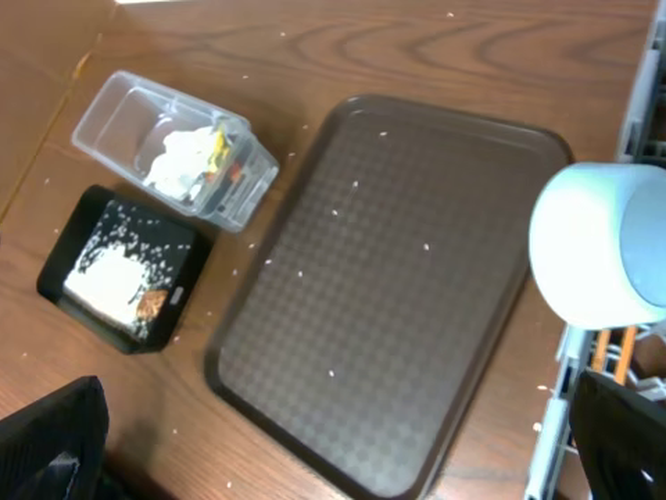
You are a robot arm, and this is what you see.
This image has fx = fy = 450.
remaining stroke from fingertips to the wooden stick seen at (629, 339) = 22.8 centimetres.
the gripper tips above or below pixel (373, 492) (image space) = Above.
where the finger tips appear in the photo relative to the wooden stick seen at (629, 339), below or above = Below.
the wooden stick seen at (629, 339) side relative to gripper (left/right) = Right.
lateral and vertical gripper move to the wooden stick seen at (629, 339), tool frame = Right by 23.0 centimetres / down by 14.6 centimetres.
